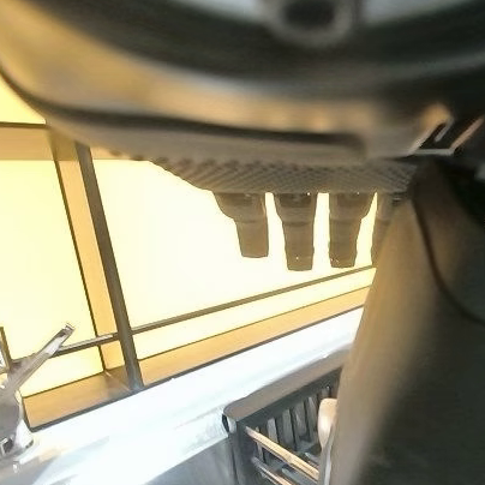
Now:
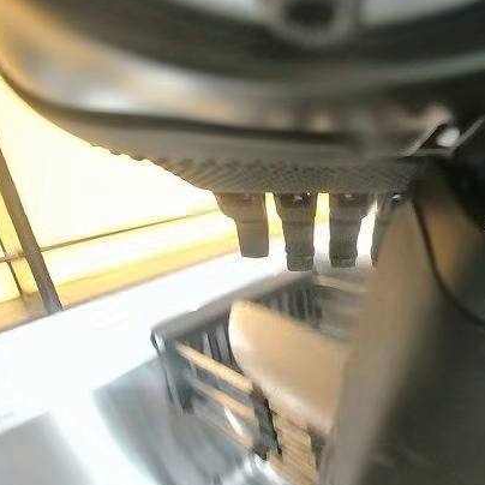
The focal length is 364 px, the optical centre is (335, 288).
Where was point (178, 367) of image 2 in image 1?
[246, 451]
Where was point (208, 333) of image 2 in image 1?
[275, 417]
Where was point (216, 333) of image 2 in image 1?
[283, 418]
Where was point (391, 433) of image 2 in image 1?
on the gripper
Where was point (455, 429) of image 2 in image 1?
on the gripper
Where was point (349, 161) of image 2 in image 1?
on the gripper
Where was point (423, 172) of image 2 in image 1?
on the gripper
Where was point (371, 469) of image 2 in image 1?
on the gripper
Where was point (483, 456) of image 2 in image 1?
on the gripper
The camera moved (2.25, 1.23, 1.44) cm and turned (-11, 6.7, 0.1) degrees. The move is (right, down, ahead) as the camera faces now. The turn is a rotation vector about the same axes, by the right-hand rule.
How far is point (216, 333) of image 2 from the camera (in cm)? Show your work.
In image 1: (283, 418)
Lens distortion: small
Corrected for the turn = (283, 418) rotated by (11, -6.7, -0.1) degrees = (242, 346)
Disparity in x = 242 - 216 = 26 px
Pixels from centre = 242 - 335 = -93 px
Depth = (focal length * move right - pixels from centre * move ahead) / disparity = (364 * 2.25 - (-93) * 1.44) / 26 = (819 - (-133.92)) / 26 = 952.92 / 26 = 36.7 cm
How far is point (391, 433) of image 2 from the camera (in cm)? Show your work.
In image 1: it moves with the camera, so can't triangulate
Depth ≈ 7.3 cm
